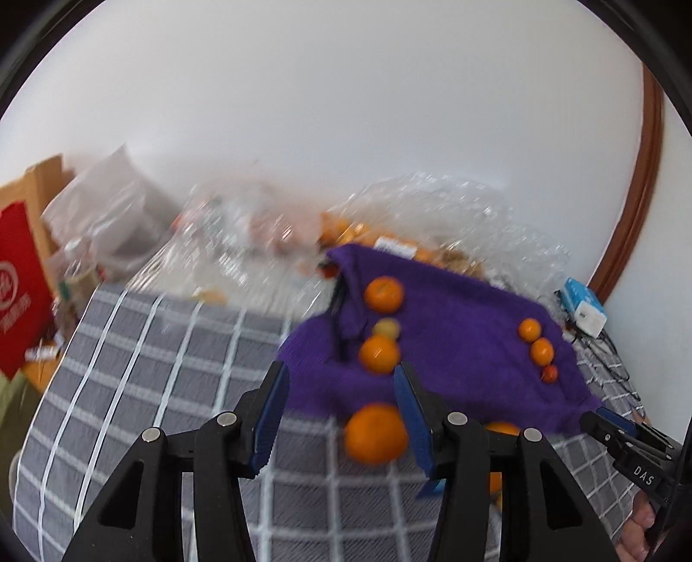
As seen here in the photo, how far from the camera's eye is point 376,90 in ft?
1.06

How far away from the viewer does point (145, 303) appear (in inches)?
7.93

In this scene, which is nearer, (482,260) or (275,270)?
(275,270)

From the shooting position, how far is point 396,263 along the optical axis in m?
0.33

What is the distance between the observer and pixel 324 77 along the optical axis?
31.1cm

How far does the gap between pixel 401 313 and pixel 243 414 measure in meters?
0.24

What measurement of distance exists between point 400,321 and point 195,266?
223mm

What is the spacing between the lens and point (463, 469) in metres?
0.05

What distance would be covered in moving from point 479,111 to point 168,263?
50.9cm

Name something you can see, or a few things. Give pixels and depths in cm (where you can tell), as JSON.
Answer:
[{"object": "small yellow-green fruit", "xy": [386, 327], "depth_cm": 23.9}, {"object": "loose orange", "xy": [375, 433], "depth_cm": 14.8}, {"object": "purple towel", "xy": [454, 346], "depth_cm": 26.6}, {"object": "red box", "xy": [17, 294]}, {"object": "grey checked cloth", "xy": [173, 368], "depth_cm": 17.6}]

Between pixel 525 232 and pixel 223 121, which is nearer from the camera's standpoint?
pixel 223 121

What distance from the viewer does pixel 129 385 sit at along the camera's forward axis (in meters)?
0.15

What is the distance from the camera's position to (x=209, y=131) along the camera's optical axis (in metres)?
0.35

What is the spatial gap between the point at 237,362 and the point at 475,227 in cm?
41.0

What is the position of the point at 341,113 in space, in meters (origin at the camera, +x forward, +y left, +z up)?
(0.348, 0.000, 0.296)

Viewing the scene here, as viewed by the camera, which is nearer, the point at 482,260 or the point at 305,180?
the point at 482,260

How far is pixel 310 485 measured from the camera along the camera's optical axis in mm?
138

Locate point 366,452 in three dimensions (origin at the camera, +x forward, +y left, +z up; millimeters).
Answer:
(146, -15, -95)
